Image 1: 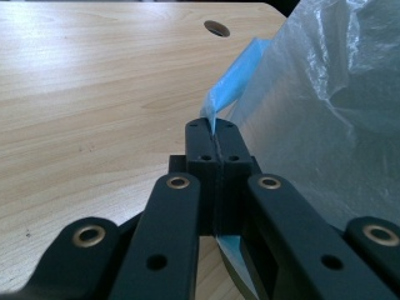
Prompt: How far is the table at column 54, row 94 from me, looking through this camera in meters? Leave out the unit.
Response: 0.260

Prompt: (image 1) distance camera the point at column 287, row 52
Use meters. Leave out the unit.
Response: 0.156

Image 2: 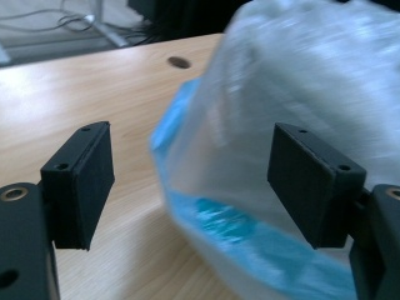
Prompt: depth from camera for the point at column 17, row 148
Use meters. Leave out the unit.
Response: 0.287

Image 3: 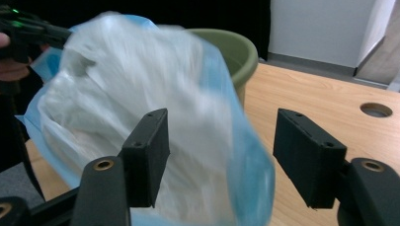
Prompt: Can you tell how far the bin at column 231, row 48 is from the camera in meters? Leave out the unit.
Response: 0.274

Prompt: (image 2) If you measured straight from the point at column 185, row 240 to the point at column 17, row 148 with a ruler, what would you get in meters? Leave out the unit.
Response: 0.214

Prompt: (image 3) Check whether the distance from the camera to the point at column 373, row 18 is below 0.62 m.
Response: no

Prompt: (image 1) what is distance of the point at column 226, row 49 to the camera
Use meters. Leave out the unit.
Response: 0.438

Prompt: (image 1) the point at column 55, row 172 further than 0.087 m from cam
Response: yes

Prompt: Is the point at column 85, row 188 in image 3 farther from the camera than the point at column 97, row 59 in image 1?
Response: no

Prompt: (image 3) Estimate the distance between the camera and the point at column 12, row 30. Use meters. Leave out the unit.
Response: 0.261

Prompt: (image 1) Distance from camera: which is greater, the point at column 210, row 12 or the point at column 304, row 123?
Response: point at column 210, row 12

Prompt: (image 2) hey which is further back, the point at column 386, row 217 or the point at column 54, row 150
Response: point at column 54, row 150

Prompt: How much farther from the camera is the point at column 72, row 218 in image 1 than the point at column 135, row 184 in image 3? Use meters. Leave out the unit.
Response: 0.124

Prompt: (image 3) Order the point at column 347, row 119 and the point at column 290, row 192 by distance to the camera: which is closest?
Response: point at column 290, row 192

